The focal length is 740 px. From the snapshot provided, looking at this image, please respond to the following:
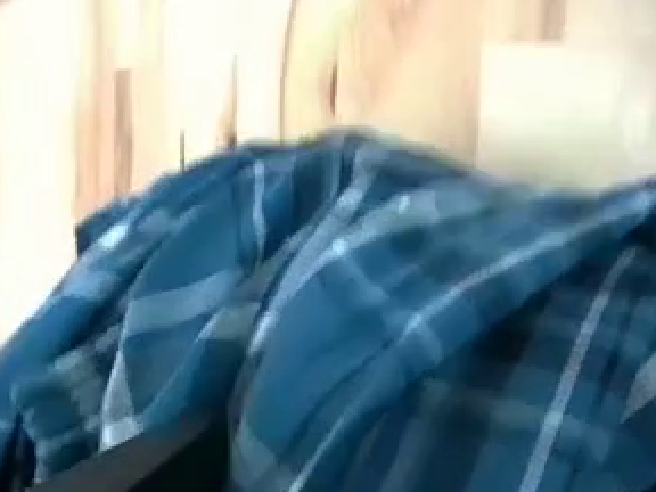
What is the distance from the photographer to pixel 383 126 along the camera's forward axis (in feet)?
0.673

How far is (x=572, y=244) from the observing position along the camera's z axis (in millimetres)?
102

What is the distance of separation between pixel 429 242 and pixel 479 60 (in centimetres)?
9.6

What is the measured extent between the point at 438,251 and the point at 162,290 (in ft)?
0.165

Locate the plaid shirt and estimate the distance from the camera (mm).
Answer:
(445,463), 93 mm

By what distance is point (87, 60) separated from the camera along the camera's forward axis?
26.5cm

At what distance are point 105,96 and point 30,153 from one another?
43 mm

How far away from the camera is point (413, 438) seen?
0.095m

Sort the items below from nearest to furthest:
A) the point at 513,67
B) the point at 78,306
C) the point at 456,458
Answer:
the point at 456,458, the point at 78,306, the point at 513,67

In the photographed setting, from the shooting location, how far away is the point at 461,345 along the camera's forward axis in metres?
0.099

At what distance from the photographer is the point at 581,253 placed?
0.103 m

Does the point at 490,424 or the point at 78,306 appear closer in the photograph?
the point at 490,424

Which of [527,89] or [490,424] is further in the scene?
[527,89]

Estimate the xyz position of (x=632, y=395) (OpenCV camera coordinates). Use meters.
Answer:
(0.044, 0.021, 0.101)

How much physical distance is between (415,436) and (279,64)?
0.152m

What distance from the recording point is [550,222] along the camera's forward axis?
0.107m

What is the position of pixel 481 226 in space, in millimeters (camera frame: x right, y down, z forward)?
(23, -3, 111)

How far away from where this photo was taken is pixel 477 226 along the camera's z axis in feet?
0.363
